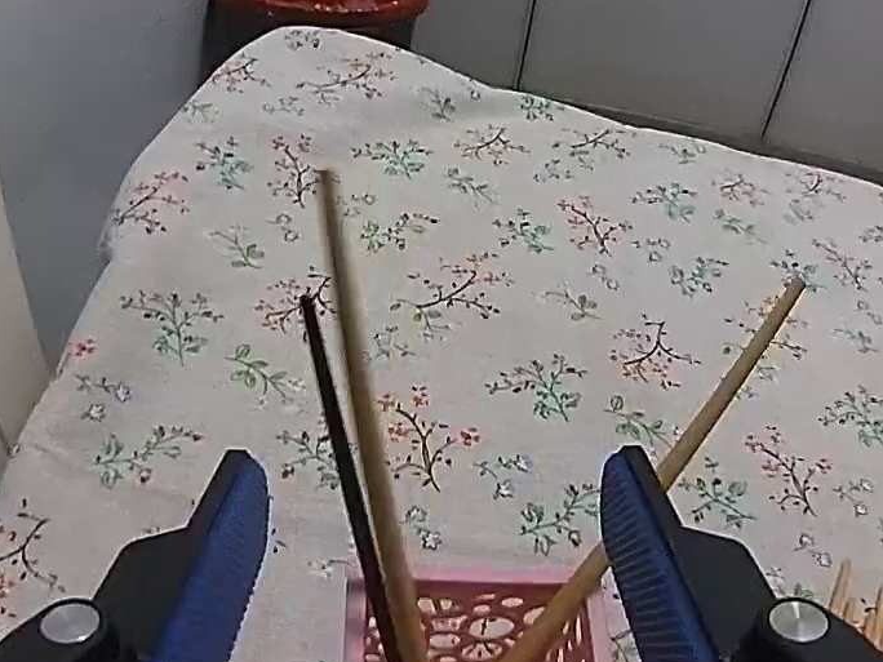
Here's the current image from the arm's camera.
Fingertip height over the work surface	198 mm
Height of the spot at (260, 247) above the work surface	0 mm
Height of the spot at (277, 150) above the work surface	16 mm
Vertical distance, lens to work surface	310 mm
